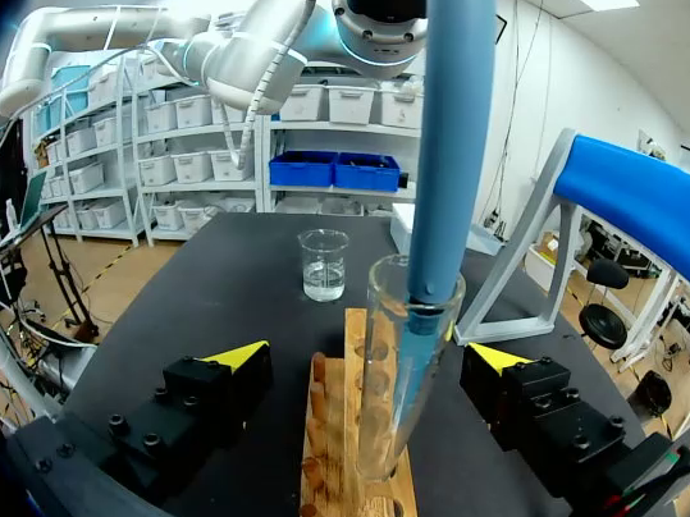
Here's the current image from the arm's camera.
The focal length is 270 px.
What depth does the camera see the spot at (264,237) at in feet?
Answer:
1.8ft.
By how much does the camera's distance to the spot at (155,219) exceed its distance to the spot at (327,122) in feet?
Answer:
2.1ft.
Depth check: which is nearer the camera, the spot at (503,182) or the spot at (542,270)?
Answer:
The spot at (542,270).
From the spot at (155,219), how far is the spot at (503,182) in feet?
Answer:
11.1ft.
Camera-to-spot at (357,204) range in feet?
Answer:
6.9ft.
